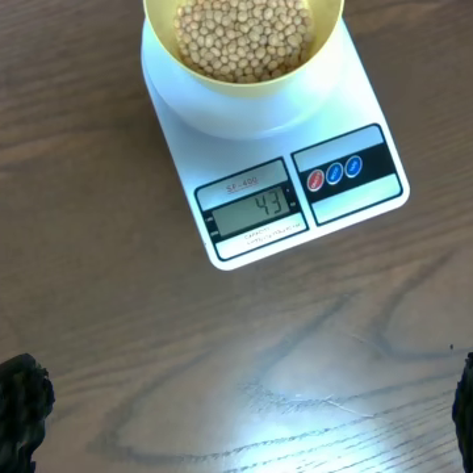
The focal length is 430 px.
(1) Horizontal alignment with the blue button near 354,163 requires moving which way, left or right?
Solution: right
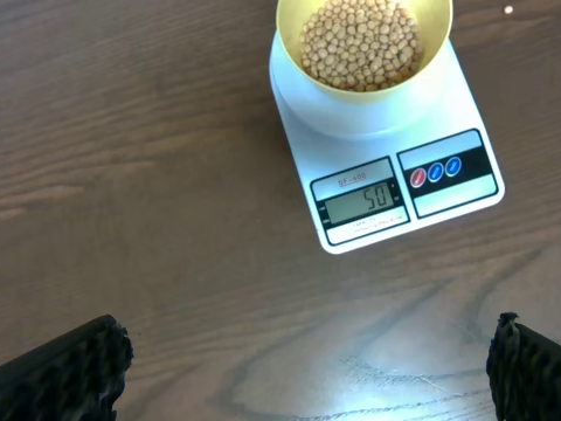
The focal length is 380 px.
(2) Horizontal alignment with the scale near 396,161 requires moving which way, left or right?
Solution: right
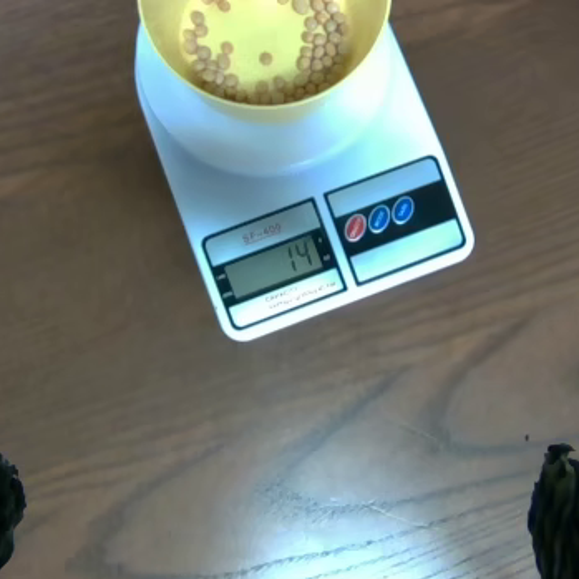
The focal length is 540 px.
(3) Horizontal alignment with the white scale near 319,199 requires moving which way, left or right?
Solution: right
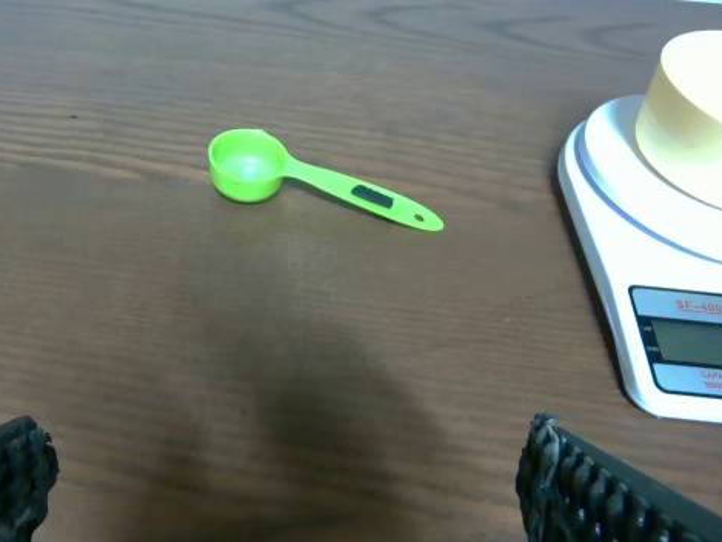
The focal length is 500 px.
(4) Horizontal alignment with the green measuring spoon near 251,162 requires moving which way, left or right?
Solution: left
